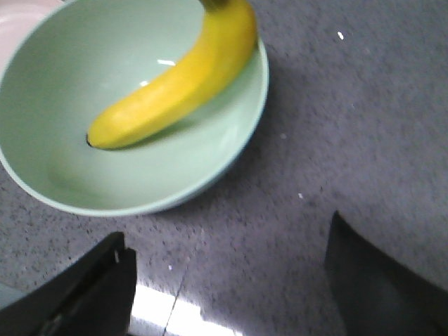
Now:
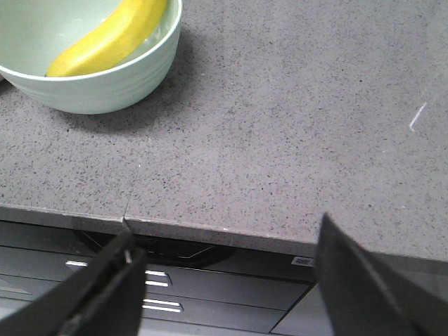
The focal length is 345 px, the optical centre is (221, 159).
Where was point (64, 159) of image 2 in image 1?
hidden
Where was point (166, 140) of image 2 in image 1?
[222, 236]
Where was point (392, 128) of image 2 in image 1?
out of view
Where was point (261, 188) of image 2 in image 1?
out of view
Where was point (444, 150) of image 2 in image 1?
out of view
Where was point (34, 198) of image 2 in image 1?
hidden
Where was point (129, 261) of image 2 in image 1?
on the gripper
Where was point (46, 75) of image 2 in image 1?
[91, 133]
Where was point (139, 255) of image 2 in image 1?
on the gripper
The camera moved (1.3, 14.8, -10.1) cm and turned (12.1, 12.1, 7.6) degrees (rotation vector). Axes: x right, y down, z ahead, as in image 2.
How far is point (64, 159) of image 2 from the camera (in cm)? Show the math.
In image 1: hidden, so can't triangulate
Depth by eye: about 35.3 cm
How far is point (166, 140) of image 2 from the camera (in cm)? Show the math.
In image 1: (222, 236)
Lens distortion: small
Without the rotation = (222, 236) rotated by (-12.1, -12.1, -7.6) degrees = (162, 324)
Shift in y = 324 - 140 = 184 px
Pixels from centre = 324 - 159 = 165 px
Depth = (focal length * move down - pixels from centre * move ahead) / shift = (345 * 14.8 - 165 * (-10.1)) / 184 = (5106 - (-1666.5)) / 184 = 6772.5 / 184 = 36.8 cm
